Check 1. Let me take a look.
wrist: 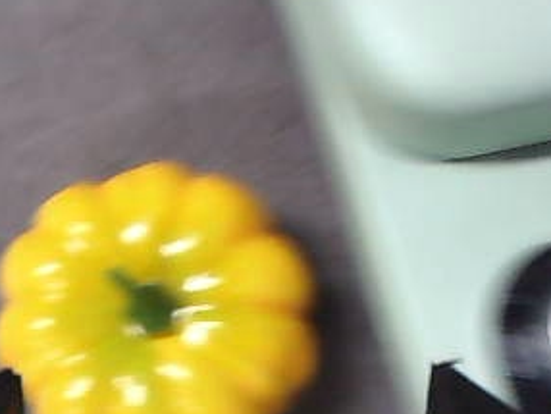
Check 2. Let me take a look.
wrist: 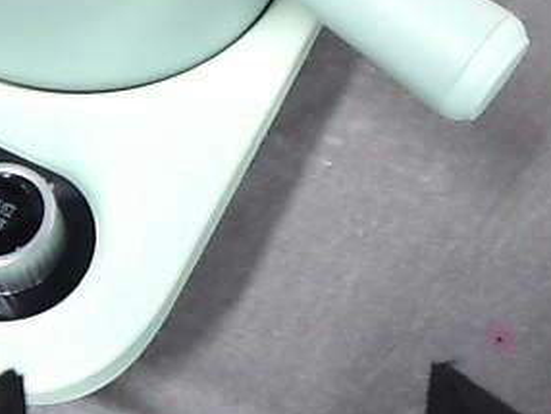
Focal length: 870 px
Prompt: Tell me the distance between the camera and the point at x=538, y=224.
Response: 34.0 cm

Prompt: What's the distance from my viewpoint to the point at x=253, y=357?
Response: 30.5 cm

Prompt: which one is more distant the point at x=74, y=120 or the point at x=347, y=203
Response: the point at x=347, y=203

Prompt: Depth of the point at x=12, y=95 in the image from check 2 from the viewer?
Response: 27.7 cm

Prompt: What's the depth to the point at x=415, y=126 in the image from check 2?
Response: 35.4 cm

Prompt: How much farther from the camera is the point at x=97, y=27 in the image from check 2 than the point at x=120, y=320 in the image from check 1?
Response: 3.9 cm

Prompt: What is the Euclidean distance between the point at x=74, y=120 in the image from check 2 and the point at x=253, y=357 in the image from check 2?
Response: 10.3 cm

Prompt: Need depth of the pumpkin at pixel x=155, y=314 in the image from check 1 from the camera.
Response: 21.3 cm

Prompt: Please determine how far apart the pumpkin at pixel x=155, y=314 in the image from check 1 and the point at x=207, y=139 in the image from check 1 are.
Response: 7.7 cm

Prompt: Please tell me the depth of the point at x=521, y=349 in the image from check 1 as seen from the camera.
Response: 19.9 cm

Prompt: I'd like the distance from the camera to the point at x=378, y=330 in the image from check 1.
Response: 25.9 cm

